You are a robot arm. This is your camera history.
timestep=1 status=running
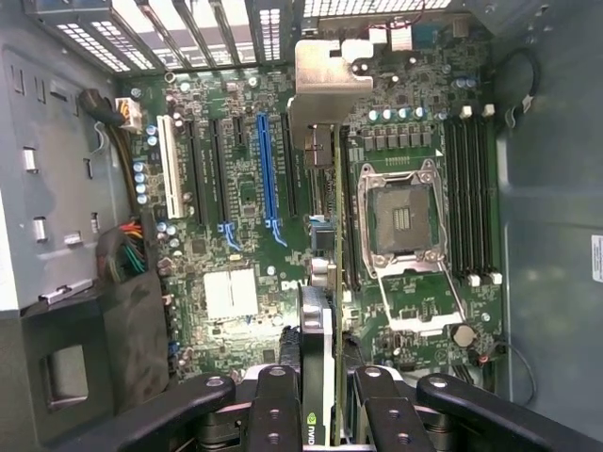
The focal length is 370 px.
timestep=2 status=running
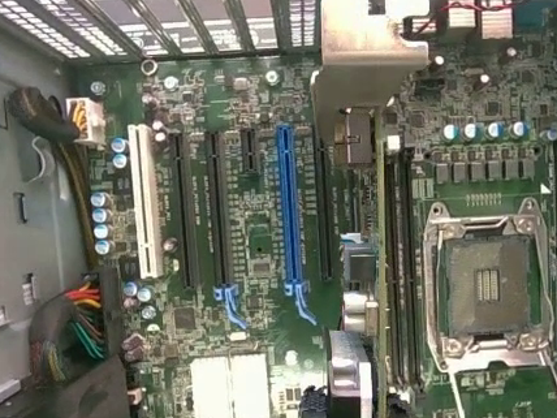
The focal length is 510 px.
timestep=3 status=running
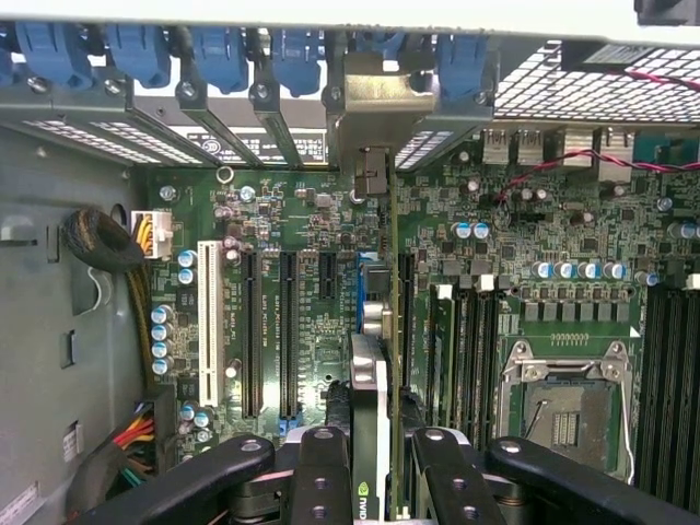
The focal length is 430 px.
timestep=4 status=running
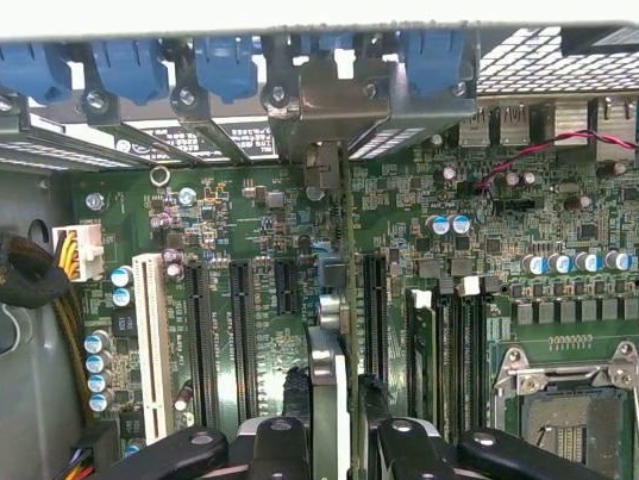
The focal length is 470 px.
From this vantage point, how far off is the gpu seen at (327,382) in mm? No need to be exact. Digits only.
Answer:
145
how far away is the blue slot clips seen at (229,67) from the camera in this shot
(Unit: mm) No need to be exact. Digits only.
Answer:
93
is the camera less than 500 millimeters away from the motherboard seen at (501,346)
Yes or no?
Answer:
Yes
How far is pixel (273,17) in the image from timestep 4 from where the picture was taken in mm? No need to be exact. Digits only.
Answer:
66
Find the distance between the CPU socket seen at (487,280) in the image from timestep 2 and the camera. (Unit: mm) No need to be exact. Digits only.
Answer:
296
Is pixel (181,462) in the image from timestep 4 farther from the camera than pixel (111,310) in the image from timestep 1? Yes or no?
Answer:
No
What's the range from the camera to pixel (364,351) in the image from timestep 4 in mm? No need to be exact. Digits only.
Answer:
220
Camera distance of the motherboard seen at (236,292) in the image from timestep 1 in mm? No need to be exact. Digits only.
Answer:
328
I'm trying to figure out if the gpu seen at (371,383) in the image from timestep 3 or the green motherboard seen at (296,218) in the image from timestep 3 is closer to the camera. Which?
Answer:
gpu
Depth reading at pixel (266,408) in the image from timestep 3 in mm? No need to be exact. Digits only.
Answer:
237
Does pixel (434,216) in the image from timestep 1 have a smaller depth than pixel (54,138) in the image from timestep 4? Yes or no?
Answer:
No
